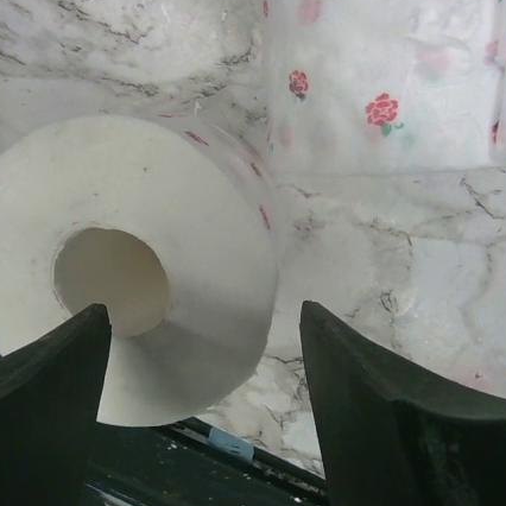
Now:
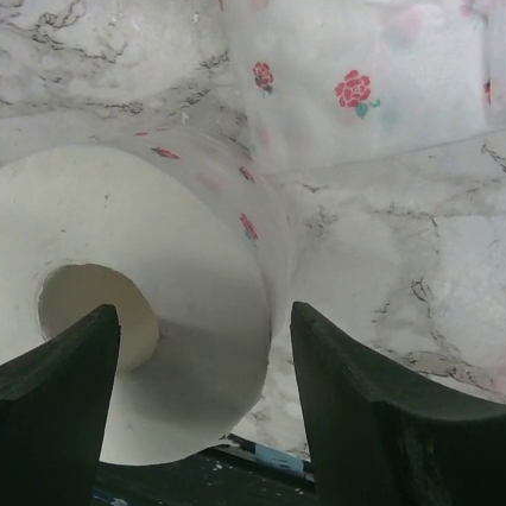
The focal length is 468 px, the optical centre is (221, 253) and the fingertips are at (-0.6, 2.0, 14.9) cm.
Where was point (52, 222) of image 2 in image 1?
[86, 185]
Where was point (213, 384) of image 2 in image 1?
[212, 357]
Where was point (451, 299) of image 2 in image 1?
[414, 313]
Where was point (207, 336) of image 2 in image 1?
[215, 313]
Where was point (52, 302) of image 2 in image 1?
[69, 261]
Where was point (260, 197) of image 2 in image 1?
[268, 193]
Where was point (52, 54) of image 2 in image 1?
[76, 23]
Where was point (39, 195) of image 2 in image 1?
[78, 157]
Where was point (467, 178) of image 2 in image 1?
[444, 206]
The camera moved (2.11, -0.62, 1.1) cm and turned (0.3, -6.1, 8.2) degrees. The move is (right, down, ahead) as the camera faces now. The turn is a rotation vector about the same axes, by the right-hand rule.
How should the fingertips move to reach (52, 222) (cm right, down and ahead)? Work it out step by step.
Match in image 1: (86, 185)
Lens distortion: small
Without the rotation = (86, 185) rotated by (-0.3, 6.1, -8.2) degrees = (131, 205)
Disparity in x = 131 - 52 = 79 px
Pixels from centre = 131 - 221 = -90 px
Depth = (focal length · move right - pixels from centre · move ahead) / disparity = (468 · 2.11 - (-90) · 1.1) / 79 = (987.48 - (-99)) / 79 = 1086.48 / 79 = 13.8 cm
Right of the camera = (x - centre x) · depth / focal length = (52 - 221) · 13.8 / 468 = -5.0 cm
Down from the camera = (y - centre y) · depth / focal length = (222 - 253) · 13.8 / 468 = -0.9 cm
From the fingertips = (right, down, depth) - fingertips = (-5.0, -0.9, 13.8) - (-0.6, 2.0, 14.9) = (-4.4, -2.9, -1.1) cm
Is that point where the fingertips would close? no
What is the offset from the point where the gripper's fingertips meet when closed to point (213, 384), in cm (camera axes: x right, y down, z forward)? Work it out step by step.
Match in image 1: (212, 357)
Lens distortion: small
Without the rotation = (212, 357) rotated by (-0.3, 6.1, -8.2) degrees = (277, 357)
Disparity in x = 277 - 213 = 64 px
Pixels from centre = 277 - 221 = 56 px
Depth = (focal length · move right - pixels from centre · move ahead) / disparity = (468 · 2.11 - 56 · 1.1) / 64 = (987.48 - 61.6) / 64 = 925.88 / 64 = 14.5 cm
Right of the camera = (x - centre x) · depth / focal length = (213 - 221) · 14.5 / 468 = -0.2 cm
Down from the camera = (y - centre y) · depth / focal length = (384 - 253) · 14.5 / 468 = 4.1 cm
From the fingertips = (right, down, depth) - fingertips = (-0.2, 4.1, 14.5) - (-0.6, 2.0, 14.9) = (0.4, 2.1, -0.4) cm
Is that point where the fingertips would close? maybe
